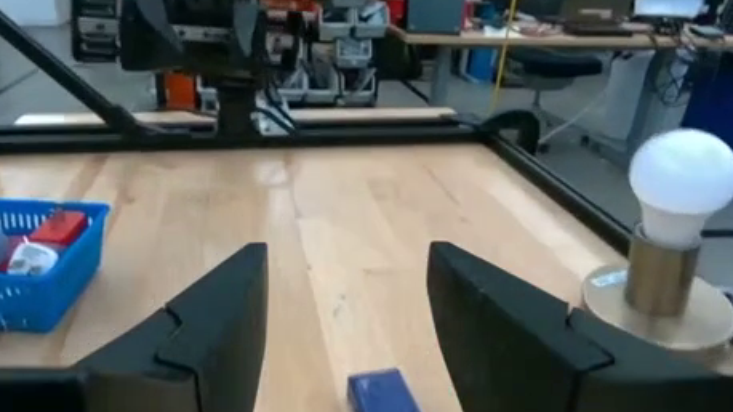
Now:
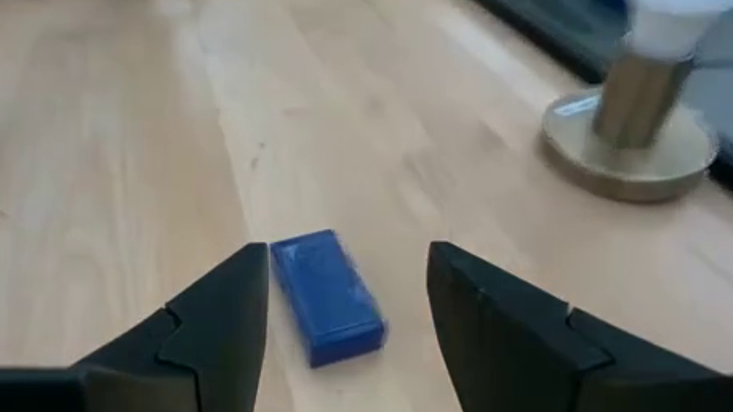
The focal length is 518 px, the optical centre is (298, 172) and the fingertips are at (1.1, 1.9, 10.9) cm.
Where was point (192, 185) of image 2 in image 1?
[288, 327]
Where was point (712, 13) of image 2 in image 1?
[705, 214]
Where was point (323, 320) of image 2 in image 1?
out of view
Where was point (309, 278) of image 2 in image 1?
[377, 404]
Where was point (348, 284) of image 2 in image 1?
out of view
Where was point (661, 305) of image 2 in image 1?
out of view
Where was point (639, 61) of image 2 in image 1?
[653, 247]
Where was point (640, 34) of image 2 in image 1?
[648, 226]
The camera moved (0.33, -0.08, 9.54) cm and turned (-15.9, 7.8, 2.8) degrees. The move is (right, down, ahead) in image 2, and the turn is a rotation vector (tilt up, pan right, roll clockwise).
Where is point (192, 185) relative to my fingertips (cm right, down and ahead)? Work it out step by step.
Match in image 1: (288, 327)
Lens distortion: small
Corrected for the turn = (288, 327) rotated by (15.9, -7.8, -2.8) degrees = (222, 182)
Disparity in x = 222 - 192 = 30 px
Pixels from centre = 222 - 298 = -76 px
Depth = (focal length × move right - pixels from centre × move ahead) / disparity = (518 × 0.33 - (-76) × 9.54) / 30 = (170.94 - (-725.04)) / 30 = 895.98 / 30 = 29.9 cm
Right of the camera = (x - centre x) × depth / focal length = (192 - 298) × 29.9 / 518 = -6.1 cm
Down from the camera = (y - centre y) × depth / focal length = (185 - 172) × 29.9 / 518 = 0.8 cm
Offset = (right, down, depth) - fingertips = (-6.1, 0.8, 29.9) - (1.1, 1.9, 10.9) = (-7.2, -1.1, 19.0) cm
Between the fingers? no
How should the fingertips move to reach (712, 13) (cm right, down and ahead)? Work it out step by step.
Match in image 1: (705, 214)
Lens distortion: small
Corrected for the turn = (705, 214) rotated by (15.9, -7.8, -2.8) degrees = (606, 54)
Disparity in x = 606 - 712 = -106 px
Pixels from centre = 606 - 298 = 308 px
Depth = (focal length × move right - pixels from centre × move ahead) / disparity = (518 × 0.33 - 308 × 9.54) / (-106) = (170.94 - 2938.32) / (-106) = -2767.38 / (-106) = 26.1 cm
Right of the camera ≈ 21.2 cm
Down from the camera ≈ -8.1 cm
Offset = (right, down, depth) - fingertips = (21.2, -8.1, 26.1) - (1.1, 1.9, 10.9) = (20.1, -10.0, 15.2) cm
Between the fingers? no
